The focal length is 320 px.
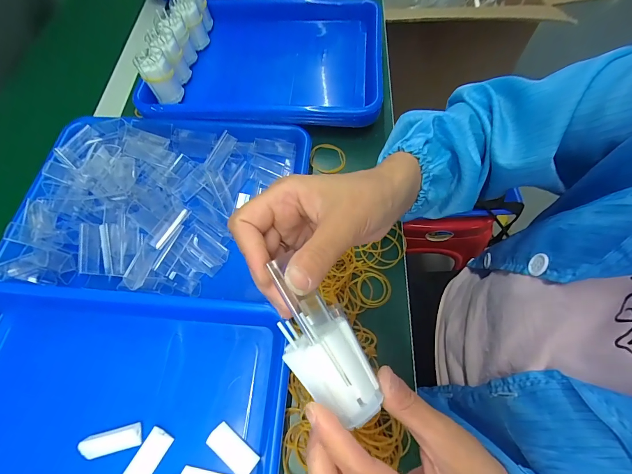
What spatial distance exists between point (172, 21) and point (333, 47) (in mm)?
243

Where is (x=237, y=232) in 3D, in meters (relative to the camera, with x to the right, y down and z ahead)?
(-0.048, -0.003, 0.195)

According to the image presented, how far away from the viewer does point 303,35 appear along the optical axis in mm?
528

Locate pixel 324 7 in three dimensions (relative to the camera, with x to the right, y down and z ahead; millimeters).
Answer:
(12, -369, 525)

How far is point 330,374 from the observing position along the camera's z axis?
0.599ft

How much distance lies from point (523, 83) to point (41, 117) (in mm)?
2027

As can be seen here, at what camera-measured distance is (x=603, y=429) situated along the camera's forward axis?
0.675 feet

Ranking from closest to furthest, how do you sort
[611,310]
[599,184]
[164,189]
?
[611,310] < [599,184] < [164,189]

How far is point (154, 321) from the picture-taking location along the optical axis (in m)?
0.331

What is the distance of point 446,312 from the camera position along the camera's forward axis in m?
0.458

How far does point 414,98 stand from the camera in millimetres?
1134

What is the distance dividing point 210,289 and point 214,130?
0.213 m

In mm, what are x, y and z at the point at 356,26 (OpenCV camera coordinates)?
(64, -338, 527)

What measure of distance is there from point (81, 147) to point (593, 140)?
0.534 m

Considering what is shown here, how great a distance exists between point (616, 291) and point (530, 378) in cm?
8.9

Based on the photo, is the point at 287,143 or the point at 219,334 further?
the point at 287,143

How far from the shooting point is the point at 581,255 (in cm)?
24.3

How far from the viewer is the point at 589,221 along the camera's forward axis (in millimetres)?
242

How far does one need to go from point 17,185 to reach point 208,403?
1.974 metres

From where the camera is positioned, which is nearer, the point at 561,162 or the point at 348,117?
the point at 561,162

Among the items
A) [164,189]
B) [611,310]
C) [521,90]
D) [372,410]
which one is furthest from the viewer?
[164,189]

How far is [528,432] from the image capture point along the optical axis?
0.813ft
